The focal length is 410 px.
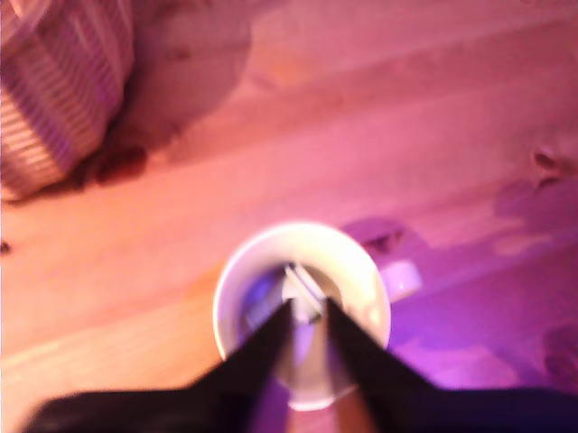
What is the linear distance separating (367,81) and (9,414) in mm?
334

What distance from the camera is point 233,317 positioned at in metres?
0.212

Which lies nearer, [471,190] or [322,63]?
[471,190]

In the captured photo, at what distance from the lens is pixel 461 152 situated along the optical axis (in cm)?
31.4

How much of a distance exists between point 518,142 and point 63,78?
31.6cm

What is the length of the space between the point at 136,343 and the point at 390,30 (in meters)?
0.315

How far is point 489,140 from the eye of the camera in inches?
12.57

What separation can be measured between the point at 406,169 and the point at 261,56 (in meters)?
0.150

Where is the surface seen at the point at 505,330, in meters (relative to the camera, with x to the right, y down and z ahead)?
(0.141, 0.074, 0.268)

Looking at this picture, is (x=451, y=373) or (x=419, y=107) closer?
(x=451, y=373)

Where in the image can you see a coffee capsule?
(303, 293)

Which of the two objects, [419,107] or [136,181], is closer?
[136,181]

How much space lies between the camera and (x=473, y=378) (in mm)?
257

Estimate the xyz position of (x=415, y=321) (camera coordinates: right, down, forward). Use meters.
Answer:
(0.083, 0.069, 0.268)

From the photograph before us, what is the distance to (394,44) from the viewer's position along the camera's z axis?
348mm

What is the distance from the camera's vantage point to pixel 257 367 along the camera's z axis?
3.48 inches

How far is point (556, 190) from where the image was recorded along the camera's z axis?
1.004 ft

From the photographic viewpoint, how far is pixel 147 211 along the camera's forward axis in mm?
288
